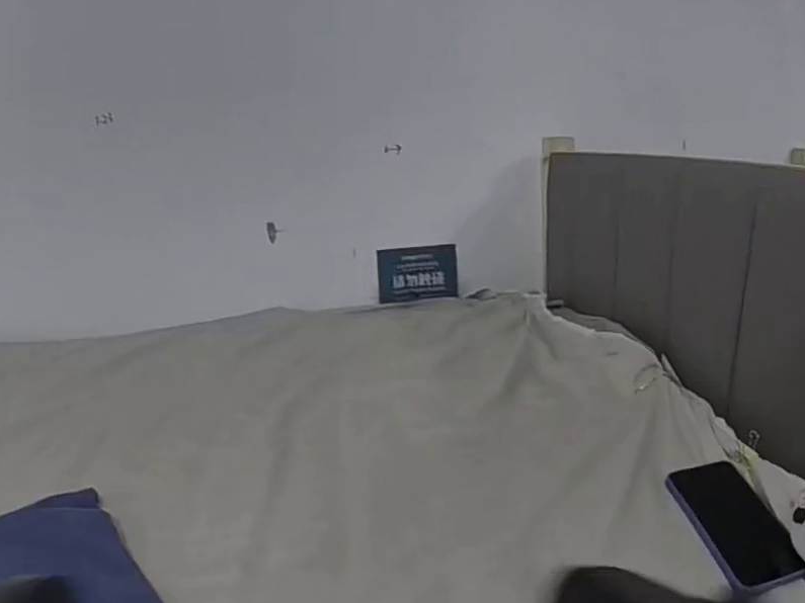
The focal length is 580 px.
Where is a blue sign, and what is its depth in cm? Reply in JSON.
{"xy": [412, 274], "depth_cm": 124.6}
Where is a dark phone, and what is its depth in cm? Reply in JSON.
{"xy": [749, 543], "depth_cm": 37.6}
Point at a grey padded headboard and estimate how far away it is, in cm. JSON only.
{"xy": [722, 247], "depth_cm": 55.6}
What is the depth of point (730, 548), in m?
0.379
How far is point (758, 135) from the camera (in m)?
1.176
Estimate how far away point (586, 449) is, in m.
0.555
